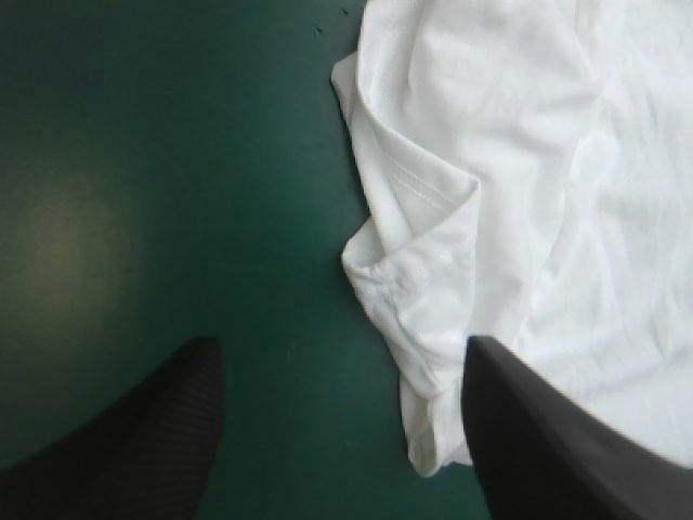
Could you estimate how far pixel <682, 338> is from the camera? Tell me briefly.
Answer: 0.241 metres.
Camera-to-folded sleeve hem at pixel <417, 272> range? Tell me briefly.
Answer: Looks like 0.204 metres.
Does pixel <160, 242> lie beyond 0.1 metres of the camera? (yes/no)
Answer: yes
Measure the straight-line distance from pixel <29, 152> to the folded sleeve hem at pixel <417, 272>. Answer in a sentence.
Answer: It's about 0.158 metres.
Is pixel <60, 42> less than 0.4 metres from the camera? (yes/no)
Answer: yes
